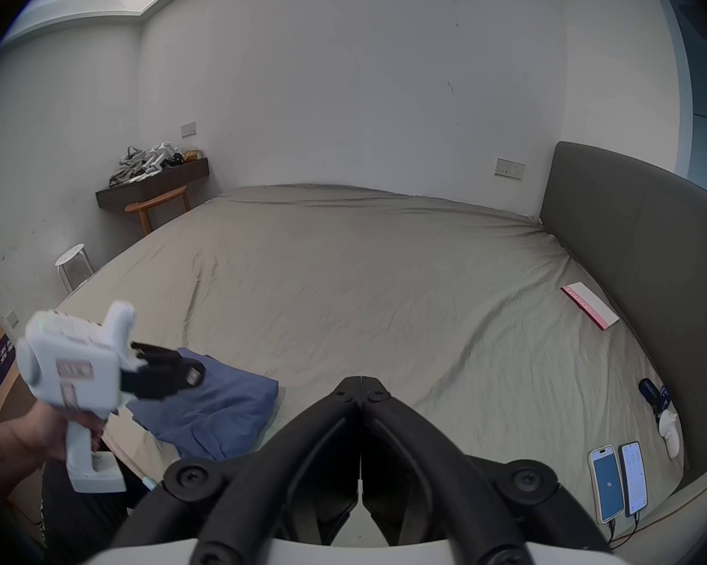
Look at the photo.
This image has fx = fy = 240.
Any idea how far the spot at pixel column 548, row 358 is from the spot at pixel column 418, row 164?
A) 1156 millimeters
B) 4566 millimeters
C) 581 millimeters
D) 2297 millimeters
A)

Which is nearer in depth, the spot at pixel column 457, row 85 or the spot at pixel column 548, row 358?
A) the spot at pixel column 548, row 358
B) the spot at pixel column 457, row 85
A)

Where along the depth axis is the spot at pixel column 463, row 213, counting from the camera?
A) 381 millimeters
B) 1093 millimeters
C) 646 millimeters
B)

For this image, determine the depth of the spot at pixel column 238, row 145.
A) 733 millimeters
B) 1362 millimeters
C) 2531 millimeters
B)

